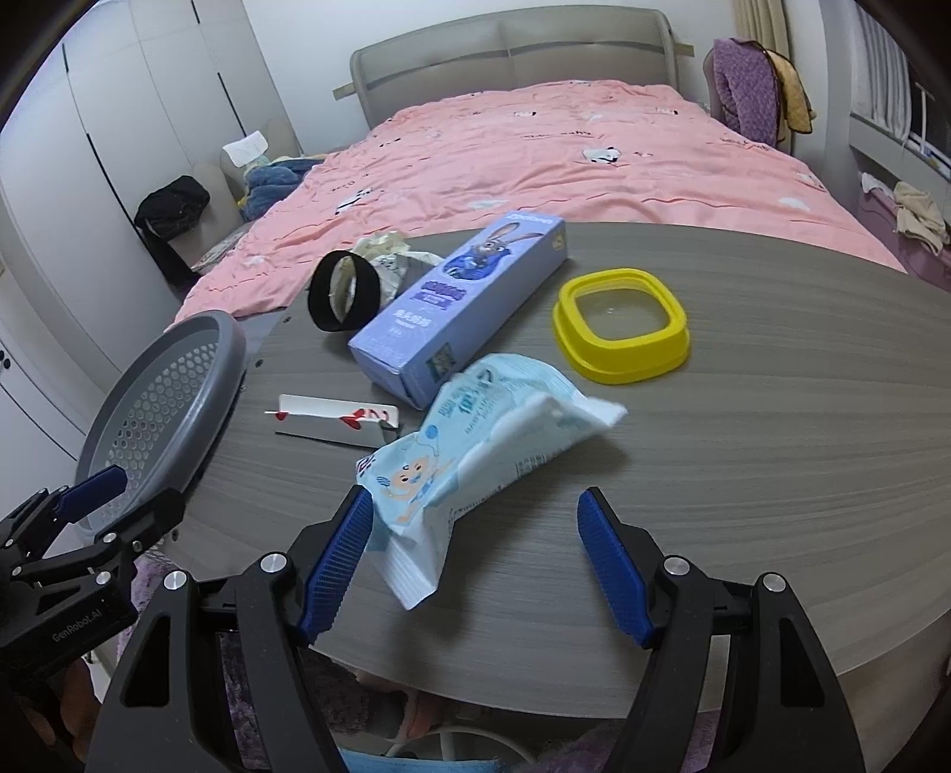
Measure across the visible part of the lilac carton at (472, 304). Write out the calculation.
Physical size ≈ 5.1 cm
Edge pixels: (433, 268), (499, 329)
Size in the image = √((499 - 433)² + (329 - 268)²) = 90 px
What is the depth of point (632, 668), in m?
0.091
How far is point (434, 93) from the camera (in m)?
1.542
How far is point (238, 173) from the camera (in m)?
1.353
